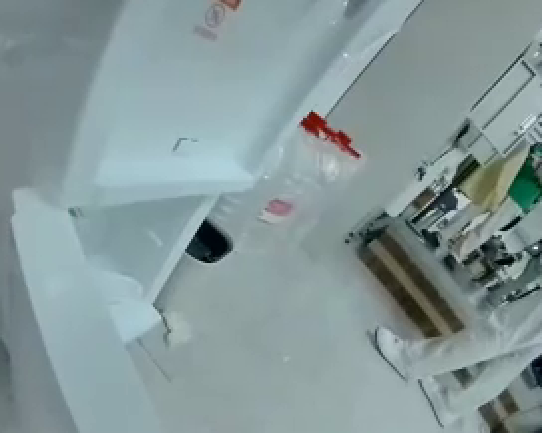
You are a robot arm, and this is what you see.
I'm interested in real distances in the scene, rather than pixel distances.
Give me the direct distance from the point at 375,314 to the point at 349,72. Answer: Around 1.15m.
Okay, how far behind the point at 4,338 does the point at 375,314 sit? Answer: My estimate is 1.16m.
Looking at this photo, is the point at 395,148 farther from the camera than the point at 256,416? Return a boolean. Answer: true
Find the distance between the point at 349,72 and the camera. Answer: Depth: 1.34m.
